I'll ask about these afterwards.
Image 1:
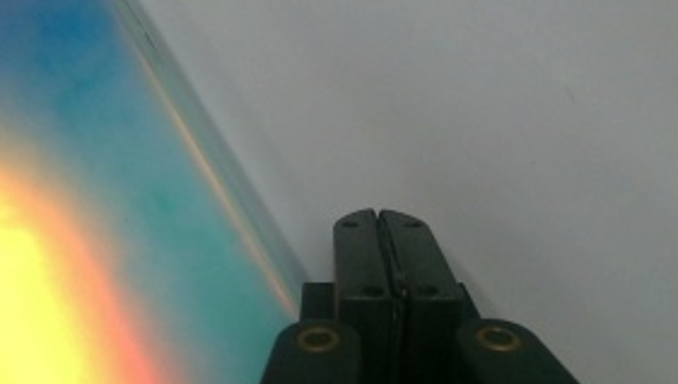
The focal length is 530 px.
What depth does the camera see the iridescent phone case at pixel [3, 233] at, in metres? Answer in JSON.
{"answer_m": 0.094}
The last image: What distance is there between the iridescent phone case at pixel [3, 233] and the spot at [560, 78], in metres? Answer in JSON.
{"answer_m": 0.129}
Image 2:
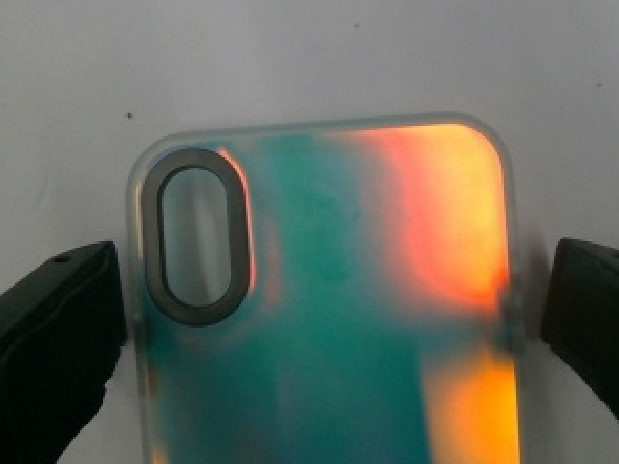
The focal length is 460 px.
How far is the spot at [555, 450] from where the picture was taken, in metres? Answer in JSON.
{"answer_m": 0.100}
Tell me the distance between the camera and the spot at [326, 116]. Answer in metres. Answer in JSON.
{"answer_m": 0.096}
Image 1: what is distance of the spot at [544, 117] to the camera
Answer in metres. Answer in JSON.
{"answer_m": 0.129}
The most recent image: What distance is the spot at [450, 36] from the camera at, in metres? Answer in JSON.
{"answer_m": 0.097}
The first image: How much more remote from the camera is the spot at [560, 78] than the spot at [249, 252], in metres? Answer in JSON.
{"answer_m": 0.021}
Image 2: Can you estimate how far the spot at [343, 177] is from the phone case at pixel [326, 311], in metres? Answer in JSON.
{"answer_m": 0.026}
